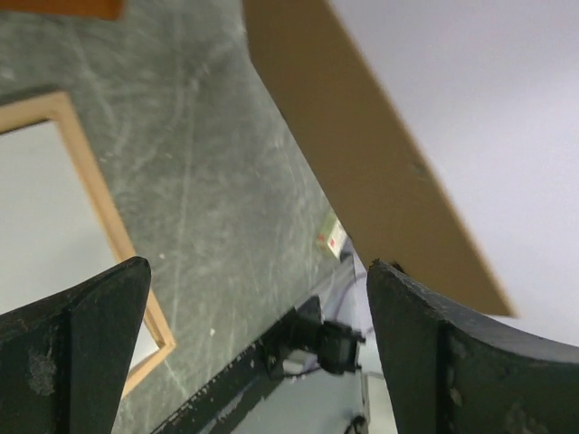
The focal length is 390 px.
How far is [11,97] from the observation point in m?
0.349

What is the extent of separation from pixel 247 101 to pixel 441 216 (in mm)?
437

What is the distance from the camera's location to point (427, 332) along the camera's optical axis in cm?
9.2

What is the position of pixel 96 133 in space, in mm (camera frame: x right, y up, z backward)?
(-213, 92, -420)

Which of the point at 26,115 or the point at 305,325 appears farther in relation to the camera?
the point at 305,325

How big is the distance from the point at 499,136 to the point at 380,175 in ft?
1.706

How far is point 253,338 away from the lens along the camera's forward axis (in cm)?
68.2

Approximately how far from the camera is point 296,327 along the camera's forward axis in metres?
0.755

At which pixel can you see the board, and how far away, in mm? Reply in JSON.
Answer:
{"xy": [360, 154], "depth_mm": 342}

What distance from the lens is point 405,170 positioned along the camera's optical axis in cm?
28.4

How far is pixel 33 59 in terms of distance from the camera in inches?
14.23

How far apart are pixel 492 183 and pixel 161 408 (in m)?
0.692

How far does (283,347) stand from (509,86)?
0.623 meters

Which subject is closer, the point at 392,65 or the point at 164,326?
the point at 164,326

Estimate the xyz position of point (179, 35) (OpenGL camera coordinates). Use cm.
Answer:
(-14.4, 23.7, -50.4)

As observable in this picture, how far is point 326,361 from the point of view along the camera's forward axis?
68.4 centimetres

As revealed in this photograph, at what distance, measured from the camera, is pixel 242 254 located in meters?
0.641

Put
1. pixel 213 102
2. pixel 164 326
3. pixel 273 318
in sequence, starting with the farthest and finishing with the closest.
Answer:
pixel 273 318
pixel 213 102
pixel 164 326
